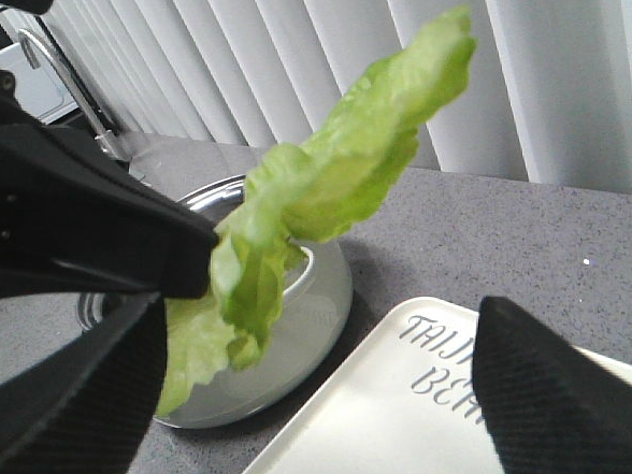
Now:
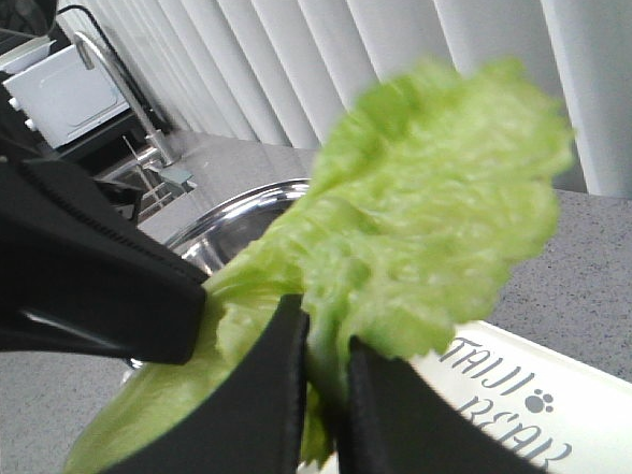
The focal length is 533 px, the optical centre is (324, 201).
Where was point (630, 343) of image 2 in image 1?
[569, 311]
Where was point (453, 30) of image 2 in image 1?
[405, 30]
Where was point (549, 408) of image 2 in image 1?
hidden
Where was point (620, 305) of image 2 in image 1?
[560, 279]
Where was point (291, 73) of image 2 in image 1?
[248, 72]
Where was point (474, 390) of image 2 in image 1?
[432, 362]
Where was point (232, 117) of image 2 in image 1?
[186, 117]
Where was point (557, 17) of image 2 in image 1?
[500, 18]
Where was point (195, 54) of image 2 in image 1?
[147, 53]
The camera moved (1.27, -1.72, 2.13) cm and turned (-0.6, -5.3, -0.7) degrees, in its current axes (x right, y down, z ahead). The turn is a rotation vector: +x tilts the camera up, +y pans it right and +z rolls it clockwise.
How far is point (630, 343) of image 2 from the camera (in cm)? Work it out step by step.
Same point in image 1: (569, 311)
Lens distortion: small
With the camera's turn undone = (569, 311) rotated by (0.6, 5.3, 0.7) degrees = (630, 314)
Shift in y = 314 - 343 = -29 px
Pixels from centre = 314 - 201 = 113 px
Depth = (focal length × move down - pixels from centre × move ahead) / shift = (533 × (-1.72) - 113 × 2.13) / (-29) = (-916.76 - 240.69) / (-29) = -1157.45 / (-29) = 39.9 cm
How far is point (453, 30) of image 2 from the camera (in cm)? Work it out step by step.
Same point in image 1: (405, 30)
Lens distortion: small
With the camera's turn undone = (405, 30) rotated by (0.6, 5.3, 0.7) degrees = (459, 22)
Shift in y = 22 - 30 = -8 px, too small to triangulate
Estimated depth ≈ 58.5 cm
